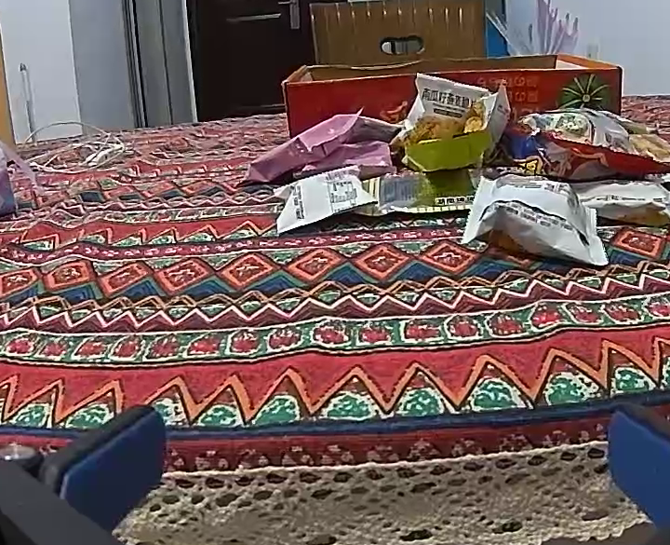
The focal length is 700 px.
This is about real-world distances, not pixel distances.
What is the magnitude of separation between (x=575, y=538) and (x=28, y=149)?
0.895 metres

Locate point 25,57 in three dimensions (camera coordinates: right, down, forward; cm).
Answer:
(-141.3, -94.6, 281.5)

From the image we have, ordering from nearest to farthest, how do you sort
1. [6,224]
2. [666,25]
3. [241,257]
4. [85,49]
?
[241,257], [6,224], [666,25], [85,49]

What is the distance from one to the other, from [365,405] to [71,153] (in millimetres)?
699

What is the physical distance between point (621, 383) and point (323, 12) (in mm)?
1419

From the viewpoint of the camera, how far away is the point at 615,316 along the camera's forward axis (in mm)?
280

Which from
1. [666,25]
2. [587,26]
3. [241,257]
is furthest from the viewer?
[587,26]

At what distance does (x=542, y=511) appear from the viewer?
0.211 m

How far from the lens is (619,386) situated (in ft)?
0.739

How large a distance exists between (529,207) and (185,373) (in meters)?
0.190

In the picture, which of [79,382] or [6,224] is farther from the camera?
[6,224]

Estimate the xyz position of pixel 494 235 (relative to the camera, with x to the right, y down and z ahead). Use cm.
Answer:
(8.4, -1.9, 35.9)

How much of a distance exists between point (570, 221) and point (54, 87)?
299.2 cm

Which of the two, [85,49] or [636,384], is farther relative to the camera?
[85,49]

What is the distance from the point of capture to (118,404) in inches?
9.66

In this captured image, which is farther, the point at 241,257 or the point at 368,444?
the point at 241,257

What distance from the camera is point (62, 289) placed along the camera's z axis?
0.360 m

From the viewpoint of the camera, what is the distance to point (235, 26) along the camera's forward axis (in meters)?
4.880

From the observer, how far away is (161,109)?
439.0cm

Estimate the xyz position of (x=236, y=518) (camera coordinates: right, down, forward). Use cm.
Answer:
(-3.3, 8.2, 22.0)

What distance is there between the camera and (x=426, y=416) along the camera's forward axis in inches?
8.83

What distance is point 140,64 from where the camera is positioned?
3963 mm

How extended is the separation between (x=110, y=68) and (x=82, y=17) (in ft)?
1.395
